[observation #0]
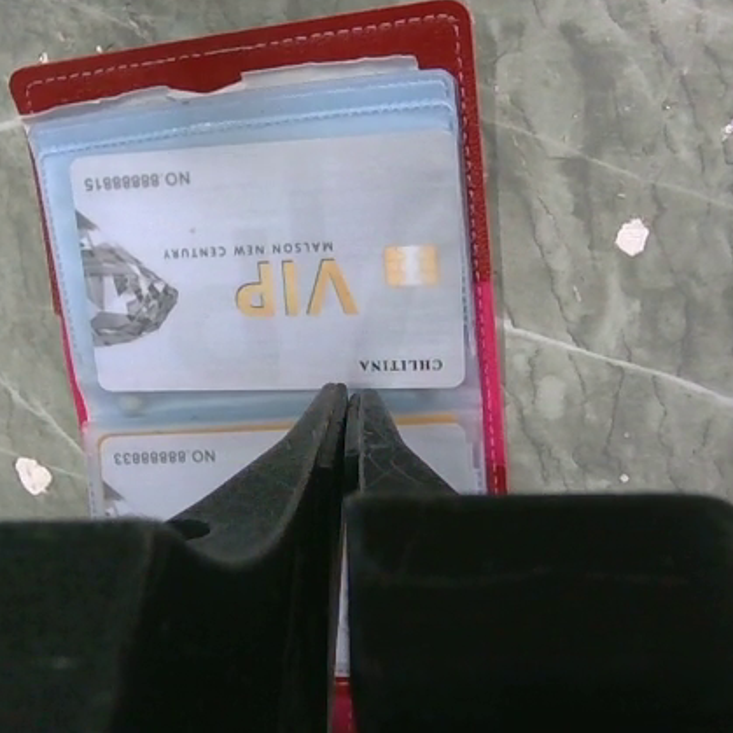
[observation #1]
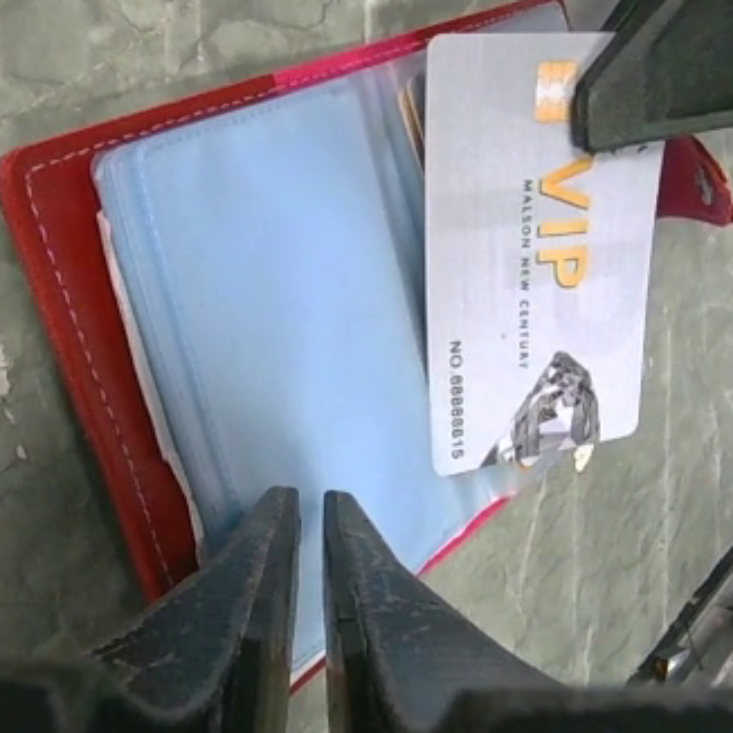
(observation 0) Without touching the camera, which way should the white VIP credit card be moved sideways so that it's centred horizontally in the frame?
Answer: Right.
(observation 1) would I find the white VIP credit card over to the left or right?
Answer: Right.
